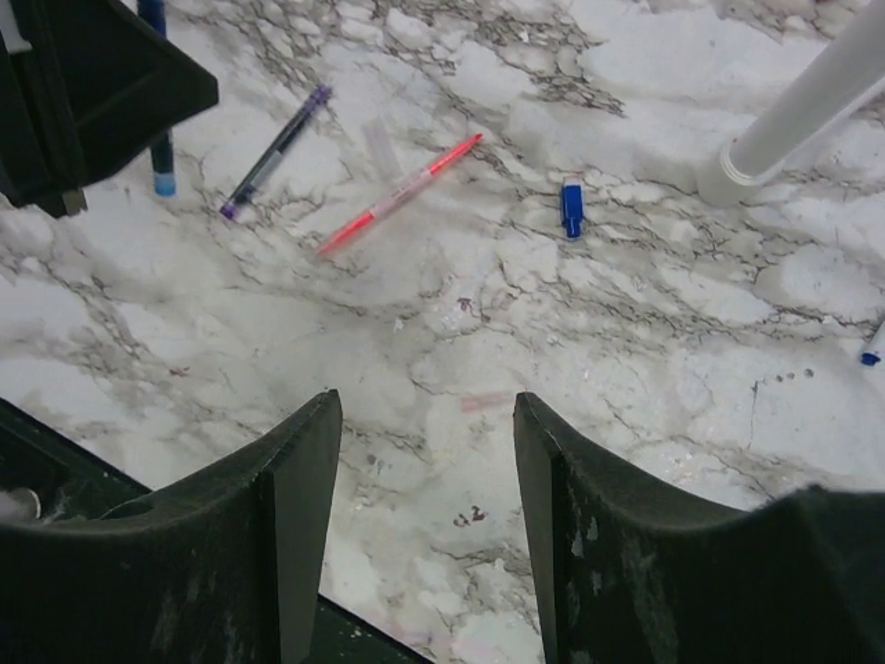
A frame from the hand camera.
Would light from a torch held at the blue cap at (163, 180) have to travel right or left across the picture to reach the pink-red pen at (410, 187)?
A) right
B) left
A

If I put my fingers on the left side of the pink-red pen at (410, 187), from the camera's view, are they between the pink-red pen at (410, 187) and the dark purple pen at (274, 152)?
A) no
B) yes
B

If something moved straight from the lens to each object at the same pace, which trip, to the blue cap at (163, 180) or the pink-red pen at (410, 187), would be slower?
A) the pink-red pen
B) the blue cap
A

With depth measured from the camera, does `depth(the dark purple pen at (274, 152)) < depth(the blue cap at (163, 180))` hold?
A) yes
B) no
B

